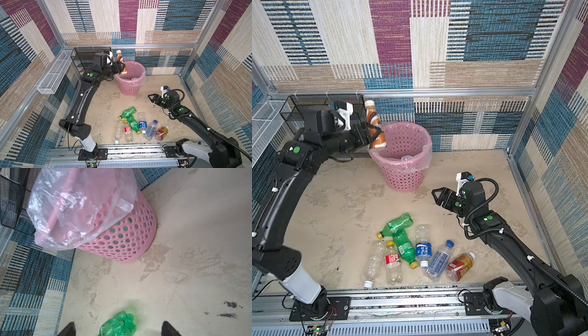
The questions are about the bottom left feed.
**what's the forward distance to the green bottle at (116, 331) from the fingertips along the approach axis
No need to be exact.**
11cm forward.

